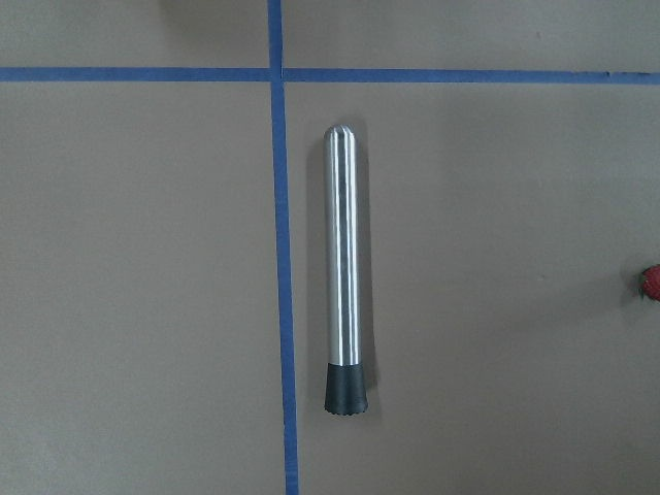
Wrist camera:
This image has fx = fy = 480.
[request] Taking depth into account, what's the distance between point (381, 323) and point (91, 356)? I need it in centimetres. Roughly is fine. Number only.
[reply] 21
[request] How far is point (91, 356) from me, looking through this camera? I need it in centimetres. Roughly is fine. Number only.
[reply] 34
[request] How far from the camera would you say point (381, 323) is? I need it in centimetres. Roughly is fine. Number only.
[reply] 37
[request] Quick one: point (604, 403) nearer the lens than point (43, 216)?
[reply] No.
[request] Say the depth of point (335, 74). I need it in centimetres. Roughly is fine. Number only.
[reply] 36
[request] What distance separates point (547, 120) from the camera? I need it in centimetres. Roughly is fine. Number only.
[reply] 38
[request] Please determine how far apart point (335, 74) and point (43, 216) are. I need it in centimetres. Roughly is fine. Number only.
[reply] 23
